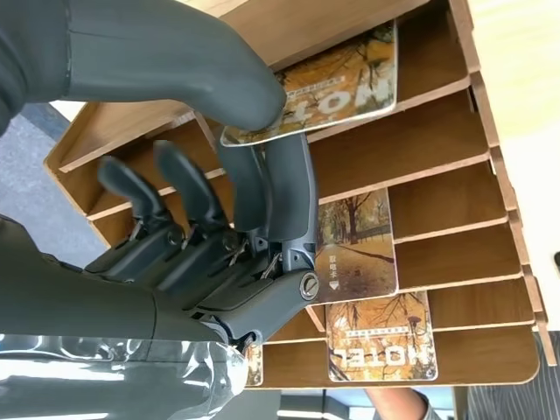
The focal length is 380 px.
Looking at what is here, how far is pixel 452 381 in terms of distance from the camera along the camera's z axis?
162 millimetres

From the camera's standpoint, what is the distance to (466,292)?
0.518ft

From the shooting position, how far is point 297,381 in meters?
0.203

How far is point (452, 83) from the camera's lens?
10.7 centimetres

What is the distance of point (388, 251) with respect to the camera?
0.138 metres

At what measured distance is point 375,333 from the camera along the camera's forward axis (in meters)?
0.166
